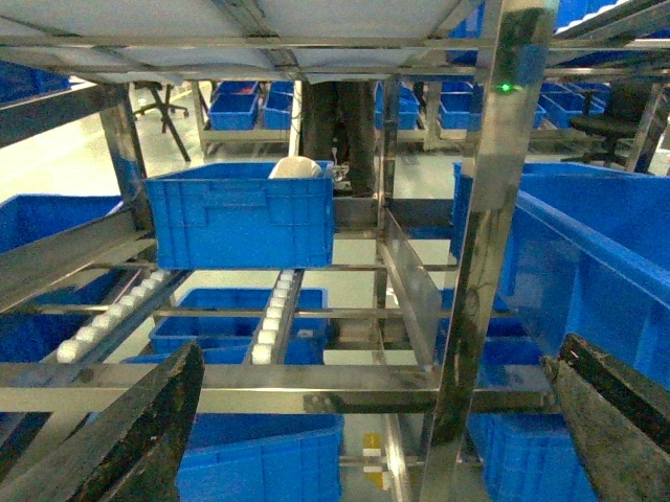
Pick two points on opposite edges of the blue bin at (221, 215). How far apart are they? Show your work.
Real span ≈ 30.7 cm
Opposite edges: (154, 216), (332, 214)
Span in pixels = √((332 − 154)² + (216 − 214)²) = 178 px
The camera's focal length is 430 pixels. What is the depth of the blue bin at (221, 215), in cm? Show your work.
Distance = focal length × real span / span in pixels = 430 × 30.7 / 178 = 74.2 cm
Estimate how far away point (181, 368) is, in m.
0.09
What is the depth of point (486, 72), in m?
0.31
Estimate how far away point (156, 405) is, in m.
0.08
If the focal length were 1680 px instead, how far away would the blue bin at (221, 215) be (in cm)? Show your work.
Distance = focal length × real span / span in pixels = 1680 × 30.7 / 178 = 289.8 cm
